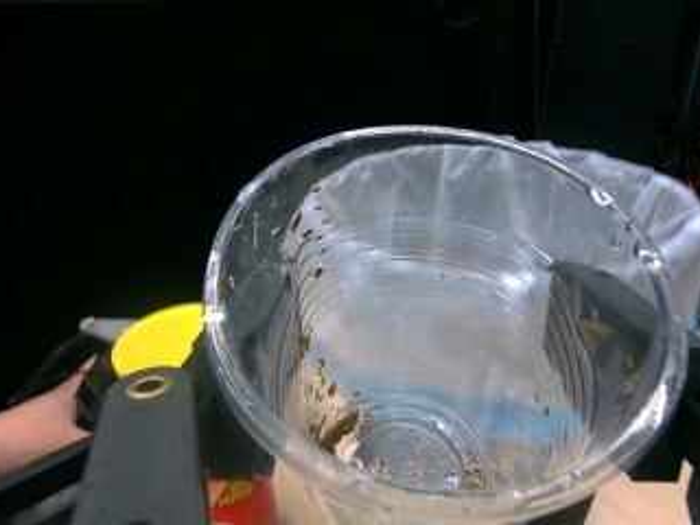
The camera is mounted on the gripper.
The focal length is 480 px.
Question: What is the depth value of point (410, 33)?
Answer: 1.23 metres.

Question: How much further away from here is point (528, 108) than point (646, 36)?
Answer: 0.24 metres.

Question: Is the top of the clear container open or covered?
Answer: It is open, with no lid on it.

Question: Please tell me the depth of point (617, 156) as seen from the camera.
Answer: 1.52 metres.

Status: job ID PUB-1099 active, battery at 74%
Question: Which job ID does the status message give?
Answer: PUB-1099

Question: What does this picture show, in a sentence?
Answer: It shows a close view into a clear plastic cup with small dark bits inside, in front of a translucent whitish liner and a dark background.

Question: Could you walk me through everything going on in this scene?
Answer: A clear plastic cup with dark bits stuck to its inside fills much of the view, tilted so we look down into it. Behind it is a bin-like shape lined with a translucent whitish bag, and to the left are a round yellow object, part of a red object and a bit of someone's hand or arm. The background is mostly black.

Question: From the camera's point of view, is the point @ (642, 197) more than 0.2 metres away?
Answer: Yep.

